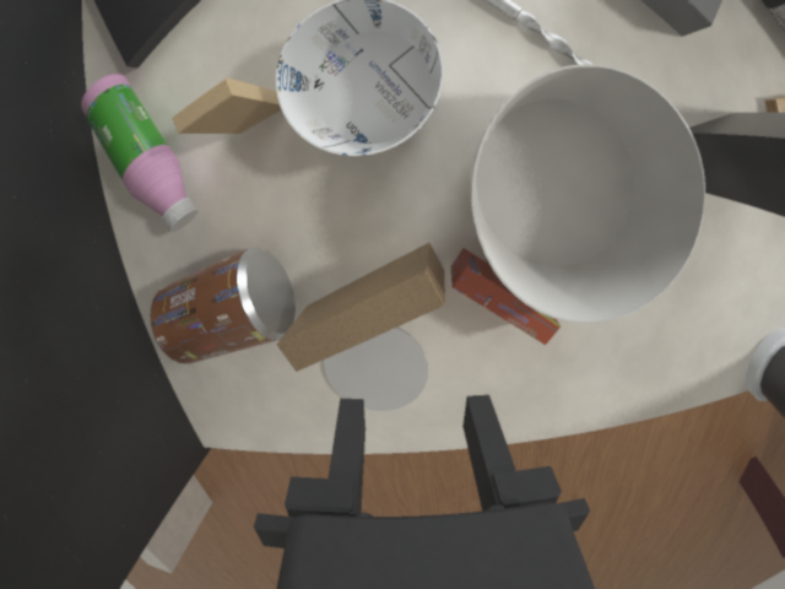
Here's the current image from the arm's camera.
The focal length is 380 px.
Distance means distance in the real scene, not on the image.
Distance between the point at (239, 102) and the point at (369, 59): 0.101 m
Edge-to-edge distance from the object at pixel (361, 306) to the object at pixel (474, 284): 0.005 m
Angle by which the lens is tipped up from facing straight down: 23°
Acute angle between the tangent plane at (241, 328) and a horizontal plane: 16°
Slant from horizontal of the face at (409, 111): 0°
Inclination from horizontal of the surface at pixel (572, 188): 0°
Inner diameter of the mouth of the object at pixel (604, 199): 0.146 m
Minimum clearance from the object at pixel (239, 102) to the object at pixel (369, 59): 0.015 m
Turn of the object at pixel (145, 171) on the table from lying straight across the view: 54°
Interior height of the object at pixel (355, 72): 0.052 m
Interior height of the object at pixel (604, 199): 0.081 m
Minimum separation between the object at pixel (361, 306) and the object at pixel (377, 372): 0.008 m
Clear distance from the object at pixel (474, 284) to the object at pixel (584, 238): 0.010 m
